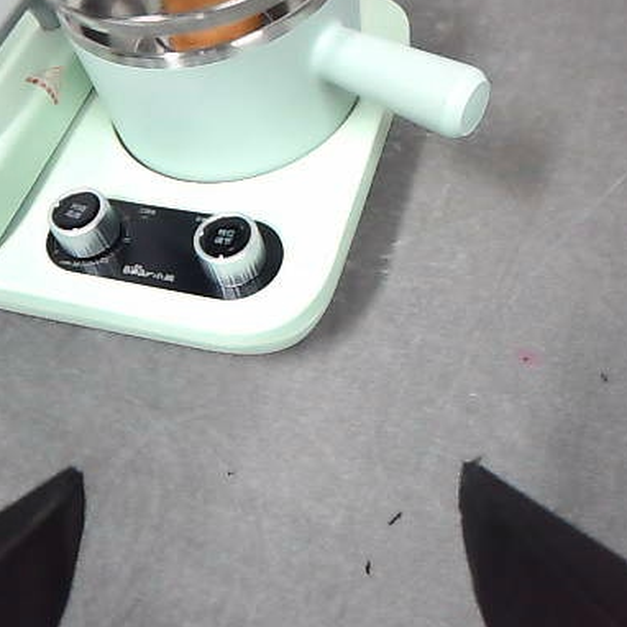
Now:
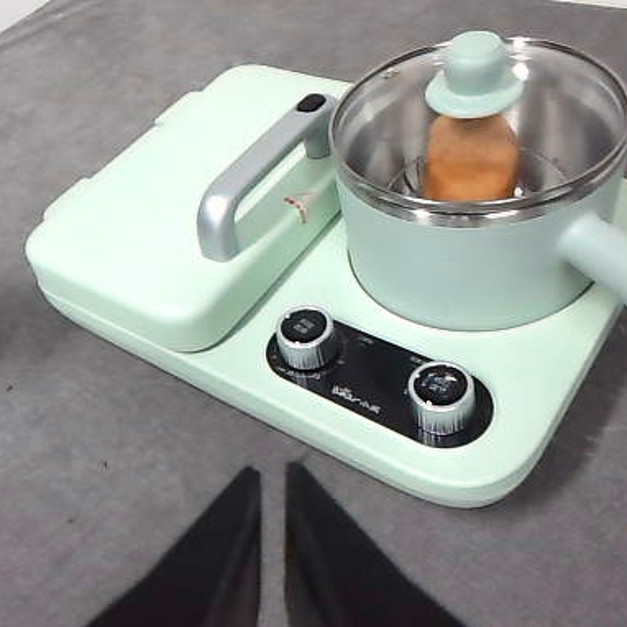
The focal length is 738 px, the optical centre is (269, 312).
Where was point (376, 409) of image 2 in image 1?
[171, 278]
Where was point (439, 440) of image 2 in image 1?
[238, 292]
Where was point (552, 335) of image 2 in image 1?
[327, 163]
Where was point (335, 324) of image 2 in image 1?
[111, 202]
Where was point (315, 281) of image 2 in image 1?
[85, 163]
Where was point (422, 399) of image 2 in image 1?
[212, 255]
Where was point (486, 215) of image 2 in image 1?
[232, 43]
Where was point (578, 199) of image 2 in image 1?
[318, 7]
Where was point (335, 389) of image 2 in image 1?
[126, 269]
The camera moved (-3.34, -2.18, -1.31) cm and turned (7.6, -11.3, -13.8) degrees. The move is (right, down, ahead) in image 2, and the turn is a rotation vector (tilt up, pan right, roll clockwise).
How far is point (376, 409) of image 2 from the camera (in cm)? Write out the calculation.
Match in image 1: (171, 278)
Lens distortion: small
Without the rotation = (171, 278) rotated by (-7.6, 11.3, 13.8) degrees = (315, 371)
Parallax in x = 315 - 376 = -61 px
Pixels from centre = 315 - 269 = 46 px
Depth = (focal length * move right - pixels from centre * move ahead) / parallax = (738 * (-3.34) - 46 * (-1.31)) / (-61) = (-2464.92 - (-60.26)) / (-61) = -2404.66 / (-61) = 39.4 cm
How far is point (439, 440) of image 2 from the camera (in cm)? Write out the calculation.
Match in image 1: (238, 292)
Lens distortion: small
Without the rotation = (238, 292) rotated by (-7.6, 11.3, 13.8) degrees = (377, 401)
Parallax in x = 377 - 439 = -62 px
Pixels from centre = 377 - 269 = 108 px
Depth = (focal length * move right - pixels from centre * move ahead) / parallax = (738 * (-3.34) - 108 * (-1.31)) / (-62) = (-2464.92 - (-141.48)) / (-62) = -2323.44 / (-62) = 37.5 cm
